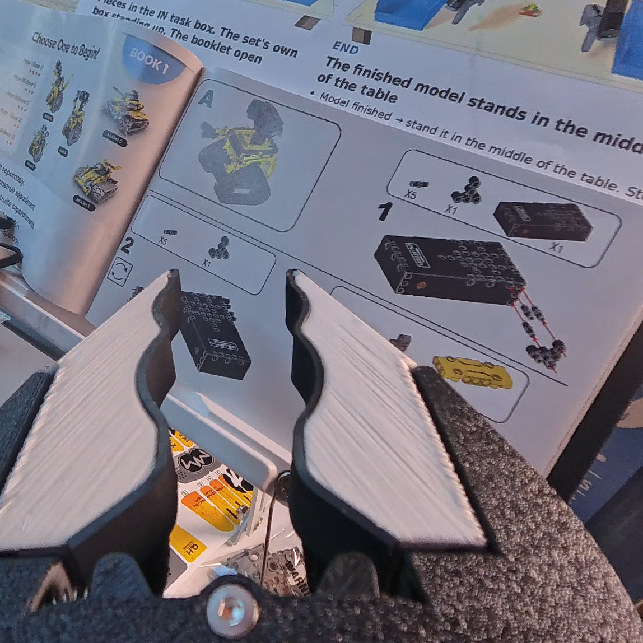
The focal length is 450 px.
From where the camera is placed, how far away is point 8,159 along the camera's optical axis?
0.215 metres

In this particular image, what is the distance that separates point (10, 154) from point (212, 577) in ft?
0.903

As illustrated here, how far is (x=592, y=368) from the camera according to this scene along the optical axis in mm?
158

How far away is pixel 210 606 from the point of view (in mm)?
51

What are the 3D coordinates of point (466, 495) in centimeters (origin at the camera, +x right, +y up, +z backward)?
(2.1, -2.7, -7.5)

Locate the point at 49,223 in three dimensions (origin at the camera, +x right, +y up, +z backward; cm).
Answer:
(-12.9, 4.7, -19.4)

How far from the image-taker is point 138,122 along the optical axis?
0.612 feet

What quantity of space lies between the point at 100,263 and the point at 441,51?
0.162 m

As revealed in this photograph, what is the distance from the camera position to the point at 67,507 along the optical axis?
0.061 m

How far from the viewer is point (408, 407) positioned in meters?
0.090

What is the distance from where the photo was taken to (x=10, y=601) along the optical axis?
0.050 m

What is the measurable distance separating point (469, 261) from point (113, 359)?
125 mm

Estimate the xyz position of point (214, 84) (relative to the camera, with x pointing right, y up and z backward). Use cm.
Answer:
(-4.7, 10.3, -19.1)

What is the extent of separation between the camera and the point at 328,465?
0.075 meters

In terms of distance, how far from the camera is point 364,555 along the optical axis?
0.068 m

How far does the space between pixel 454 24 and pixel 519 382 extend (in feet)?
0.433

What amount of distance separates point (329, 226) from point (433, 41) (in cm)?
7.9
